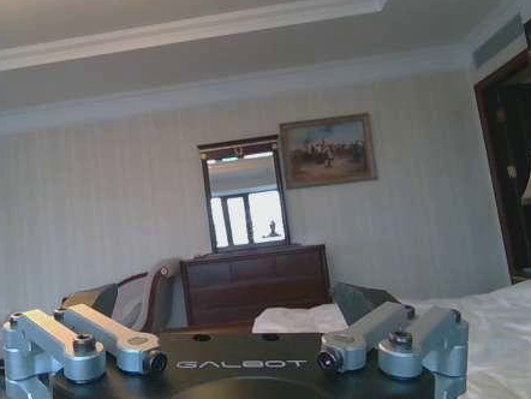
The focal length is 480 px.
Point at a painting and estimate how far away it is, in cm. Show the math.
Pixel: (328, 149)
Endpoints: (282, 157), (371, 146)
Size in pixels = √((371 - 282)² + (157 - 146)²) = 90 px
Physical size ≈ 81.4 cm
Distance = focal length × physical size / size in pixels = 480 × 81.4 / 90 = 434.1 cm
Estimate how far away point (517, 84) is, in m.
4.053
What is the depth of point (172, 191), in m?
4.370
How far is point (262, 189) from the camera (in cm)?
430.4
